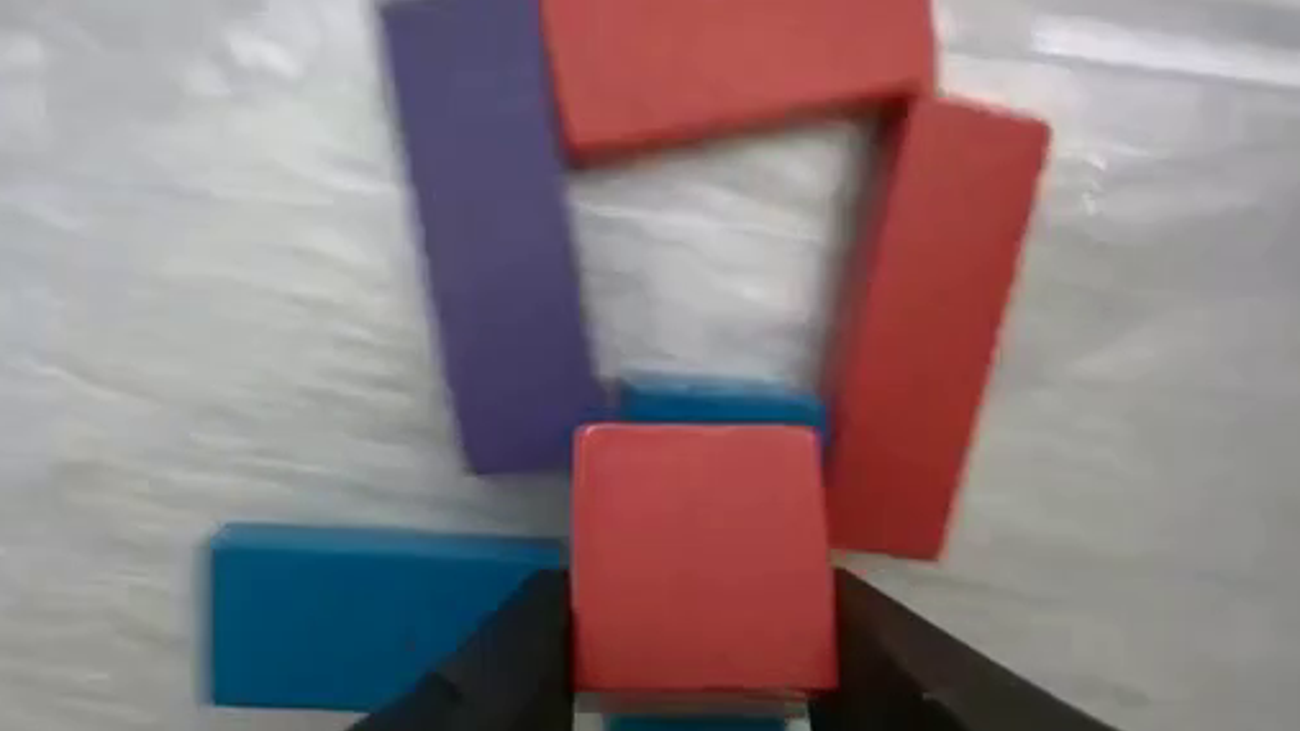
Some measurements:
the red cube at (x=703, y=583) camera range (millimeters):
91
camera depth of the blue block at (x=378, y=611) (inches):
6
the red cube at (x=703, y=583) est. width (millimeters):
29
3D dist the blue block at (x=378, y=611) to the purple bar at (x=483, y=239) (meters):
0.06
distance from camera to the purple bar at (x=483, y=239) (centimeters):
13
